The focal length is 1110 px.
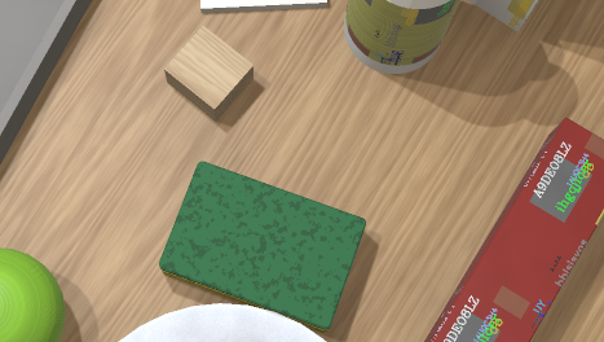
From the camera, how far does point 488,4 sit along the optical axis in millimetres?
662

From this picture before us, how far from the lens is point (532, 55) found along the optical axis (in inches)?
26.25

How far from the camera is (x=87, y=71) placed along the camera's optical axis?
25.72 inches

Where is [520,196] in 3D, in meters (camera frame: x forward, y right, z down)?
(0.606, 0.118, 0.014)

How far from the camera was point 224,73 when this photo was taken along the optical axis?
630mm

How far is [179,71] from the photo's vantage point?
630 millimetres

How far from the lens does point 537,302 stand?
0.592 m

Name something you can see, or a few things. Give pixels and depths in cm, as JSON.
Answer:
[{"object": "sponge", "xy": [263, 246], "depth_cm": 60.7}, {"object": "block", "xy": [210, 73], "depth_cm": 63.0}]

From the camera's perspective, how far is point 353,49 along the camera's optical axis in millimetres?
657

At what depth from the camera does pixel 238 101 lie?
2.141 ft
